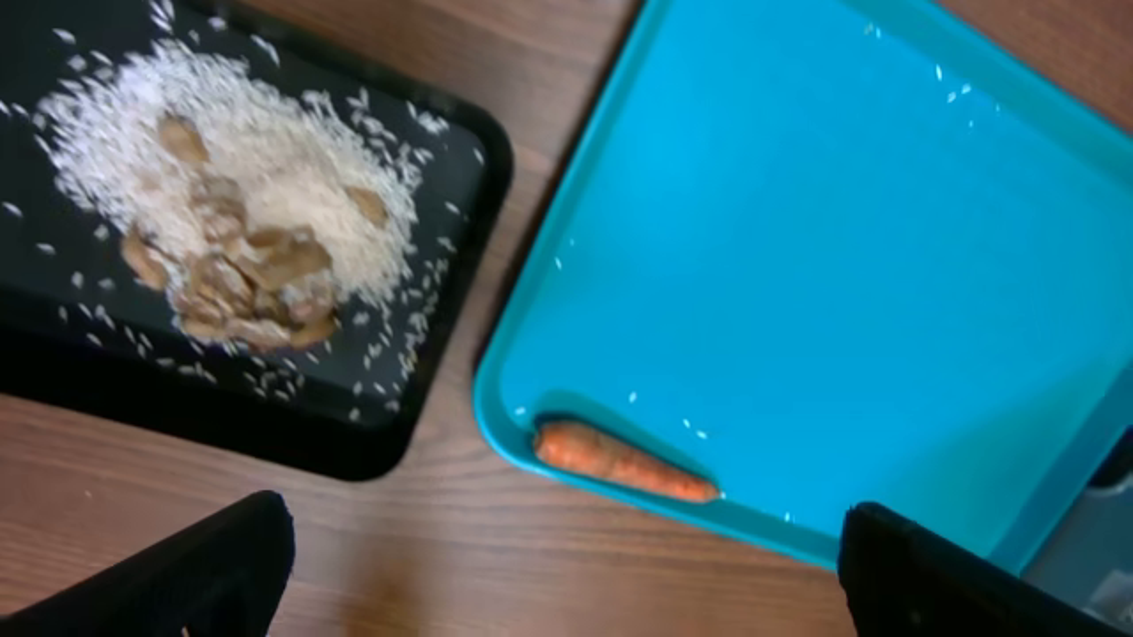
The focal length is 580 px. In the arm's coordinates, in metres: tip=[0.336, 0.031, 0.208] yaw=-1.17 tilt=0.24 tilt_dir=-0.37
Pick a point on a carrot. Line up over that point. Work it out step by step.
Carrot: at (576, 448)
Where the gripper would land: (498, 269)
Error right in the image ≈ 0.038 m
Error up in the image ≈ -0.094 m
Image right, in the arm's axes = (cos(yaw), sin(yaw)) = (cos(-1.17), sin(-1.17)) = (0.390, -0.921)
Image up, in the arm's axes = (-sin(yaw), cos(yaw)) = (0.921, 0.390)
Move = error right · image right + error up · image up = 0.038 · (0.390, -0.921) + (-0.094) · (0.921, 0.390) = (-0.072, -0.072) m
Goal = tip + move = (0.336, 0.031) + (-0.072, -0.072) = (0.264, -0.041) m
Length of the move = √((-0.072)² + (-0.072)²) = 0.102 m
Lined up before the move (within 0.02 m)? 0.102 ≥ 0.02, so no
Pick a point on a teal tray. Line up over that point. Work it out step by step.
Teal tray: at (820, 303)
Where the gripper would land: (498, 269)
Error right in the image ≈ 0.183 m
Error up in the image ≈ -0.024 m
Image right, in the arm's axes = (cos(yaw), sin(yaw)) = (cos(-1.17), sin(-1.17)) = (0.390, -0.921)
Image up, in the arm's axes = (-sin(yaw), cos(yaw)) = (0.921, 0.390)
Move = error right · image right + error up · image up = 0.183 · (0.390, -0.921) + (-0.024) · (0.921, 0.390) = (0.049, -0.178) m
Goal = tip + move = (0.336, 0.031) + (0.049, -0.178) = (0.385, -0.147) m
Length of the move = √(0.049² + (-0.178)²) = 0.185 m
Lined up before the move (within 0.02 m)? 0.185 ≥ 0.02, so no
